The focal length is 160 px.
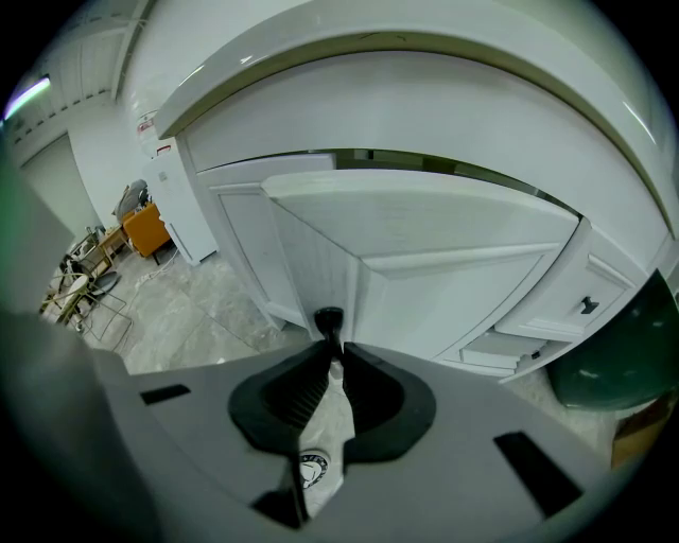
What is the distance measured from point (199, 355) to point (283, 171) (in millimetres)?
921

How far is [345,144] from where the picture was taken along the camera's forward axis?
0.442 feet

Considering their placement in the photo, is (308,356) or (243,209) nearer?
(308,356)

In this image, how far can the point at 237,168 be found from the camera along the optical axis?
0.636 ft

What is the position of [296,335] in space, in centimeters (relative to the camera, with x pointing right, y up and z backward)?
(-18.8, -30.5, -66.0)

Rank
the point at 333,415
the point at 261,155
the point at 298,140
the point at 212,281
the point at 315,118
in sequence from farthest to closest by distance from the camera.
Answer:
1. the point at 212,281
2. the point at 333,415
3. the point at 261,155
4. the point at 298,140
5. the point at 315,118

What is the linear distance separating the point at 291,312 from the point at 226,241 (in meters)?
0.272

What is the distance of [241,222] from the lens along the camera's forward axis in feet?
0.918

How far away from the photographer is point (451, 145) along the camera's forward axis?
100 millimetres

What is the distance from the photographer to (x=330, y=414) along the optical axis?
0.446 m

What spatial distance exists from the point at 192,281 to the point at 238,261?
0.970m

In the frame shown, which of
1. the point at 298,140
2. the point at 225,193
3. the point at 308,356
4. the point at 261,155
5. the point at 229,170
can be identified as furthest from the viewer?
the point at 225,193

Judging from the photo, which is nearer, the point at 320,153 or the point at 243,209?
the point at 320,153

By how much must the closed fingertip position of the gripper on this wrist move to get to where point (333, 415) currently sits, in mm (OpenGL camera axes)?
(-13, -470, -336)

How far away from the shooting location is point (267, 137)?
0.150m

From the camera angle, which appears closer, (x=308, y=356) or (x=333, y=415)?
(x=308, y=356)

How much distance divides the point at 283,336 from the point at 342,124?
740mm

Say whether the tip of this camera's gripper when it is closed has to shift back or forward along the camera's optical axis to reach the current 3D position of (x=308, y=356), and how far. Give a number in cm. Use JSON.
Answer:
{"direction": "back", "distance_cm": 1.9}

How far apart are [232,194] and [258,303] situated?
411 mm

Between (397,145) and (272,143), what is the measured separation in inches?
5.58

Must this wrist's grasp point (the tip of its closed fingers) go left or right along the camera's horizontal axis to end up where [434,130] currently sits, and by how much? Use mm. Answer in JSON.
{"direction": "right", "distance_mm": 86}

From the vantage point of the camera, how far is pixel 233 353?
59.9 cm

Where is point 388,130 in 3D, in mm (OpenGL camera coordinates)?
(43, 119, -113)

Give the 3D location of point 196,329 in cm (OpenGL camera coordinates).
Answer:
(-77.8, -34.4, -67.1)

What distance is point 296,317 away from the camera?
47.5 cm

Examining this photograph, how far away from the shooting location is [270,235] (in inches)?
10.80

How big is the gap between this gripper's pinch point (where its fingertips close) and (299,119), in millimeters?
207
